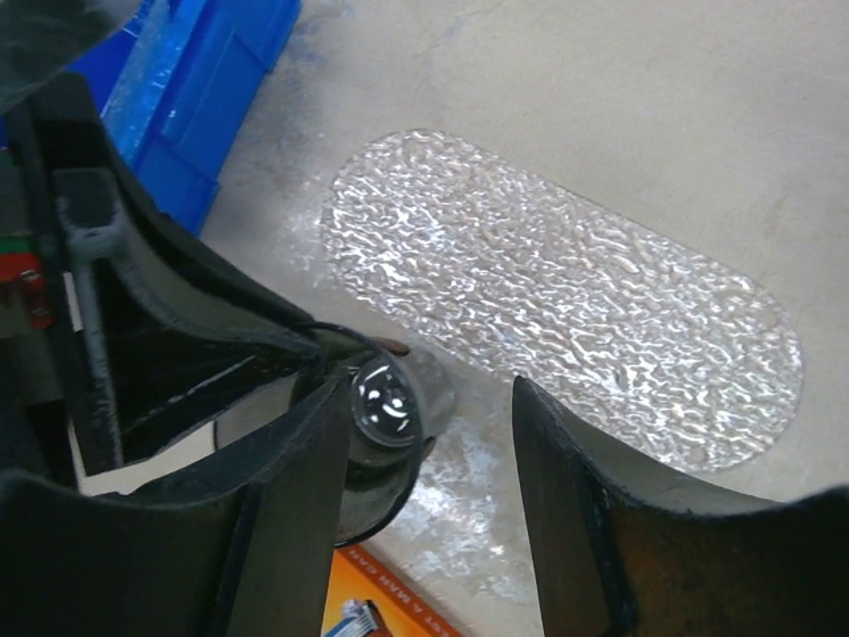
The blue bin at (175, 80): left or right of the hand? left
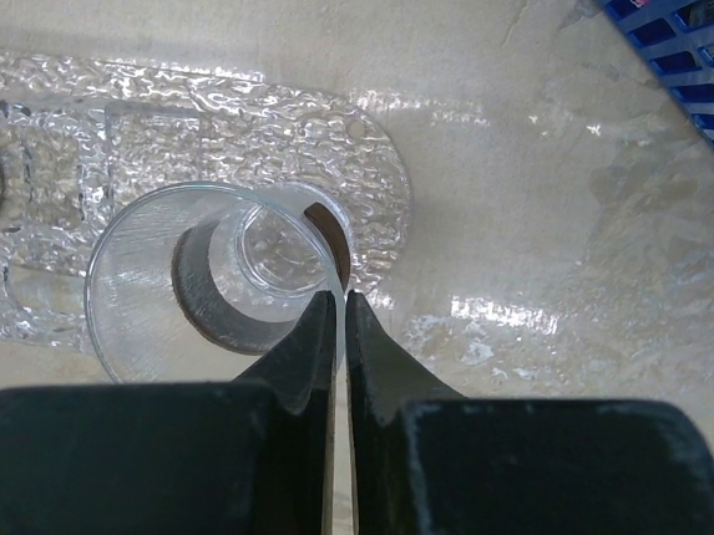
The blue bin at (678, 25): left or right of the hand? right
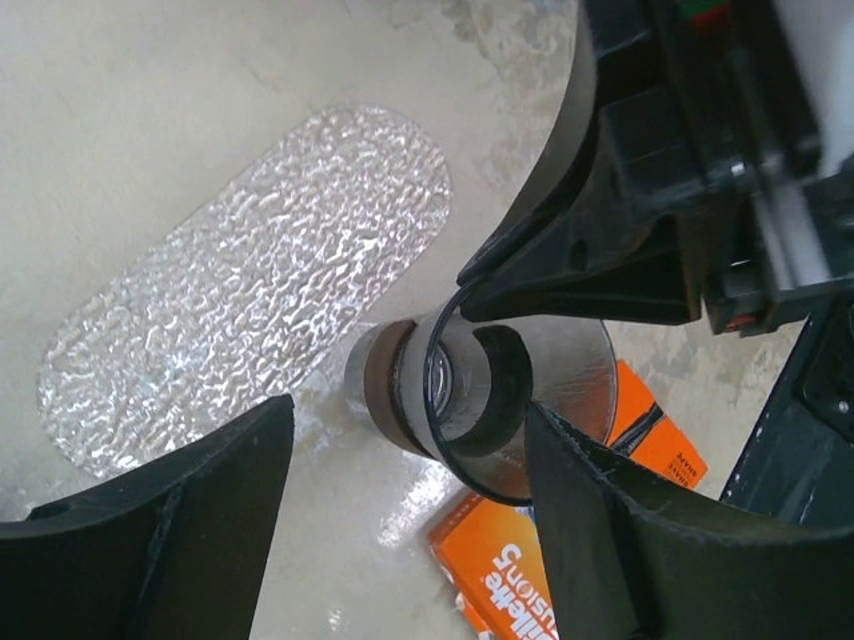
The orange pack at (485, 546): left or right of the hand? right
